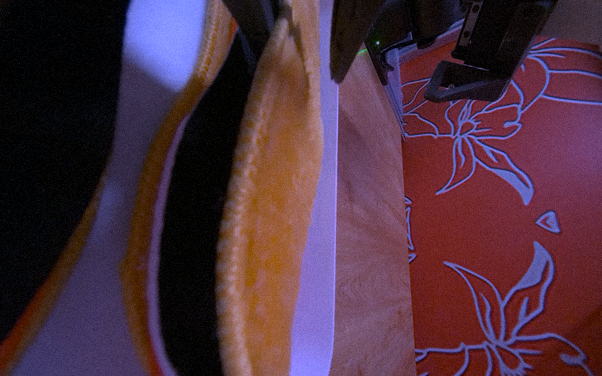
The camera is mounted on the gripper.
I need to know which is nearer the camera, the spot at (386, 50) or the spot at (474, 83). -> spot at (474, 83)
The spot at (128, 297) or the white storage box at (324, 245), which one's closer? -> spot at (128, 297)
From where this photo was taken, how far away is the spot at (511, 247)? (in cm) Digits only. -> 44.8
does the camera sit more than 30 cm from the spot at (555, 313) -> Yes
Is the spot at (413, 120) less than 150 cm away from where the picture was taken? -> Yes
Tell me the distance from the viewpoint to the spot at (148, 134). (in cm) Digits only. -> 8.5
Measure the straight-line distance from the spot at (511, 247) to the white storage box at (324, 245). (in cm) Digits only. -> 53.9
